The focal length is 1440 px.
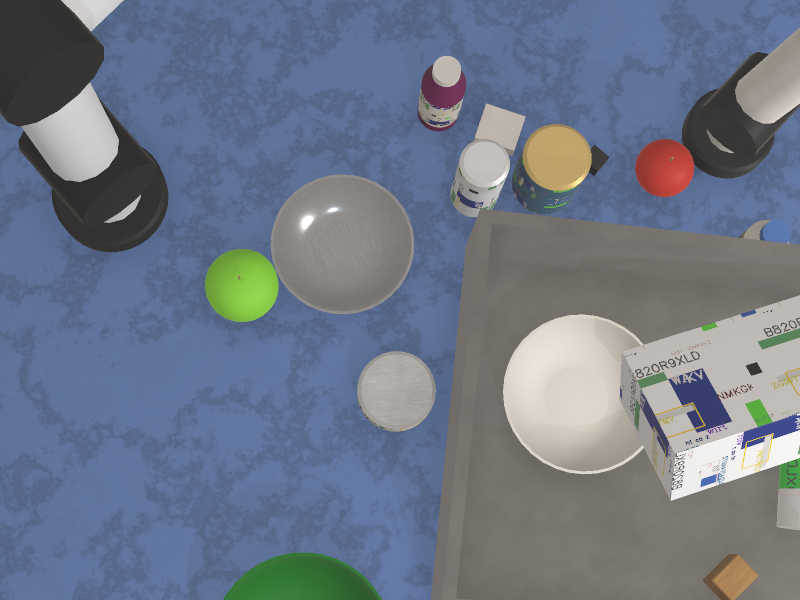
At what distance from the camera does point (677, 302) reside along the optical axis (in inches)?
63.66

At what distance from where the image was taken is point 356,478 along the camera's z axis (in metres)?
1.568

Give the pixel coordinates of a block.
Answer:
(500, 127)

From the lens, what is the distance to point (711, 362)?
4.661 ft

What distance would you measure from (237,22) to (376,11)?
161 millimetres

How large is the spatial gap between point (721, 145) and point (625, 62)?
0.155 m

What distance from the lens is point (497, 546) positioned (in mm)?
1558

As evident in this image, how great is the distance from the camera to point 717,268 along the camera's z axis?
154.3cm

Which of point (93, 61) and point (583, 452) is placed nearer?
point (93, 61)

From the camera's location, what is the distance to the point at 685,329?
5.287ft

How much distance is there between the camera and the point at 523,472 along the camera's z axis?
1.574 metres

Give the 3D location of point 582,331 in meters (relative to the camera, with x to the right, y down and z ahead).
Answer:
(0.200, 0.035, 1.579)

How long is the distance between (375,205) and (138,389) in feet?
1.085

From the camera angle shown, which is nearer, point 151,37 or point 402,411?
point 402,411

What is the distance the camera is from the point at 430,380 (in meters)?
1.556

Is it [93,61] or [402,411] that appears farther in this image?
[402,411]

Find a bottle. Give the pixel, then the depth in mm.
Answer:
[441, 94], 1539 mm

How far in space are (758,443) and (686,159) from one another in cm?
35.7

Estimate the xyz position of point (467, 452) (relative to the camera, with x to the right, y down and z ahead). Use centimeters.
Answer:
(6.6, 14.9, 140.8)
